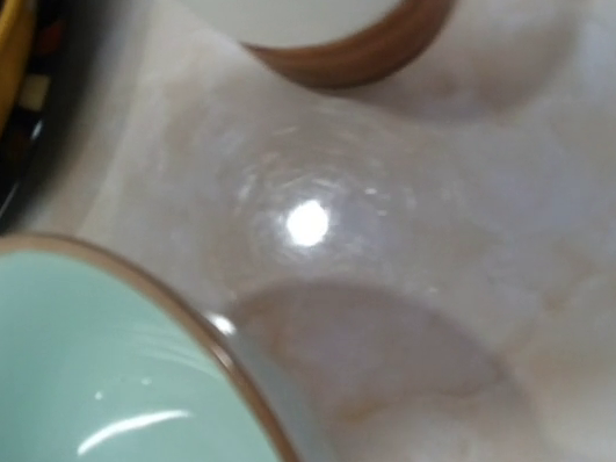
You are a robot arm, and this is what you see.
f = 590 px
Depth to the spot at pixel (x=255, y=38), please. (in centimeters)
About 12.8 cm.
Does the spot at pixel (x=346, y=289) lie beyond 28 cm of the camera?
No.
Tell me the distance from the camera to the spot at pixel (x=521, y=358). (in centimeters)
Somewhere near 15.0 cm.
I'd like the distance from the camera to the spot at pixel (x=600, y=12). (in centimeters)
14.8 cm from the camera.
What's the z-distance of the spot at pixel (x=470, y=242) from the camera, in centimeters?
That's 15.6 cm.
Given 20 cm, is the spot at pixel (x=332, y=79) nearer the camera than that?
Yes.
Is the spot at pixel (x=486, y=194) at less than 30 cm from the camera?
Yes.
